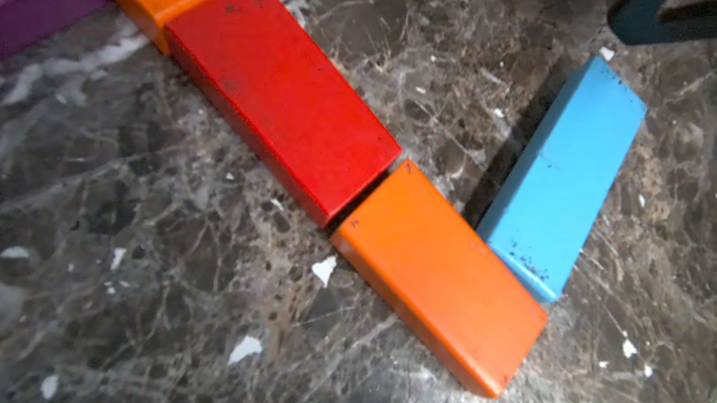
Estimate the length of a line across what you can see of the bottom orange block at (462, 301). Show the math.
Actual size ≈ 6.0 cm
Opposite edges: (368, 198), (520, 364)
Size in the image = sqrt((520 - 368)^2 + (364 - 198)^2) = 225 px
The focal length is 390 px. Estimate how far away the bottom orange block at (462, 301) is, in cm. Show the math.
Depth = focal length * actual size / size in the image = 390 * 6.0 / 225 = 10.4 cm
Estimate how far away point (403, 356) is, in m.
0.114
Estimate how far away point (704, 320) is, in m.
0.157
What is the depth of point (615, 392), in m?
0.136
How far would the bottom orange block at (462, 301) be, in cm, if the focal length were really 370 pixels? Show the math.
Depth = focal length * actual size / size in the image = 370 * 6.0 / 225 = 9.9 cm
